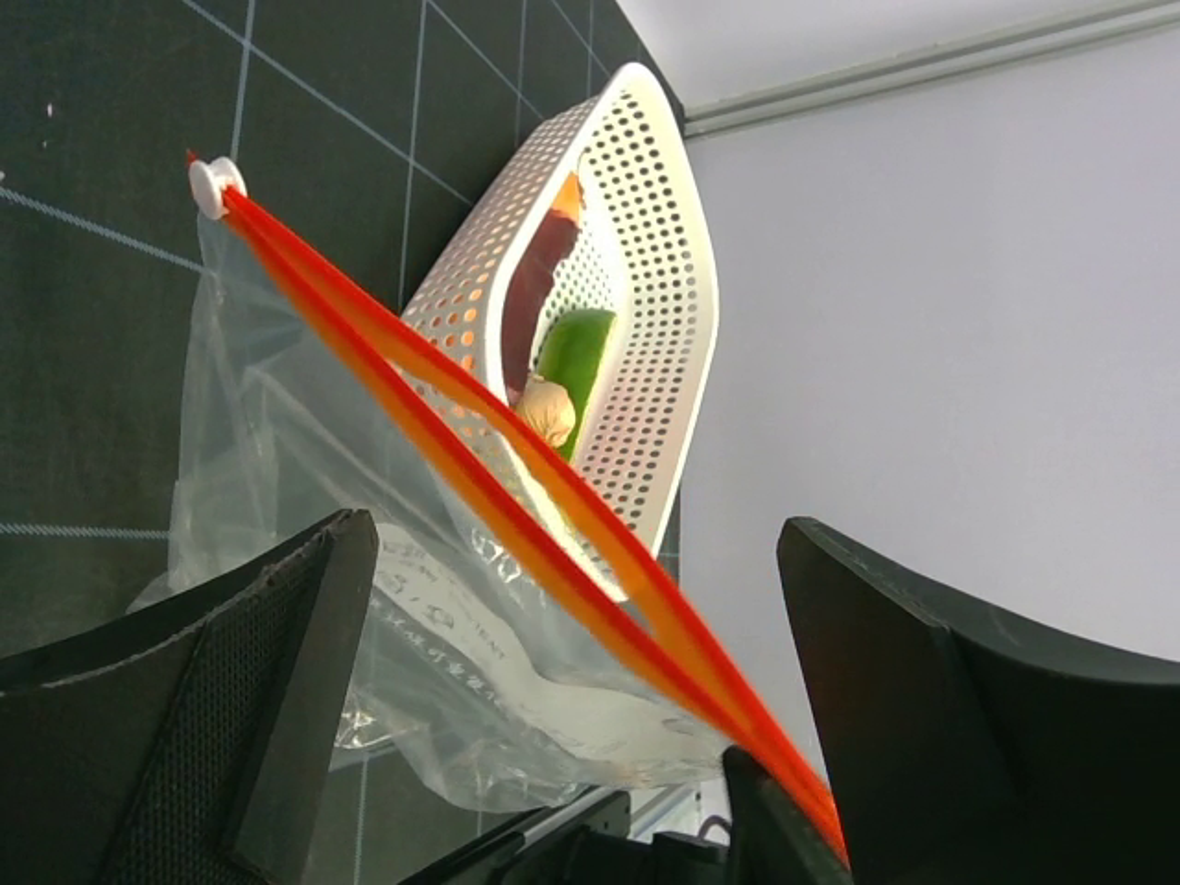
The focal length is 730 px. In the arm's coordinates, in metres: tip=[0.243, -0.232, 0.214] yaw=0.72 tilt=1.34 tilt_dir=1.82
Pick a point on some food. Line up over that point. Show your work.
Food: pixel (576, 345)
Where the gripper would land: (37, 548)
Offset right in the picture ≈ 0.305 m
Offset up in the picture ≈ 0.150 m
Picture right, in the arm's axes = (cos(yaw), sin(yaw)) = (cos(0.72), sin(0.72)) = (0.752, 0.659)
Picture up, in the arm's axes = (-sin(yaw), cos(yaw)) = (-0.659, 0.752)
Move = offset right × picture right + offset up × picture up = 0.305 × (0.752, 0.659) + 0.150 × (-0.659, 0.752) = (0.131, 0.314) m
Goal = tip + move = (0.243, -0.232) + (0.131, 0.314) = (0.374, 0.082) m
Distance to move = √(0.131² + 0.314²) = 0.340 m
Lined up before moving (within 0.02 m)? 0.340 ≥ 0.02, so no
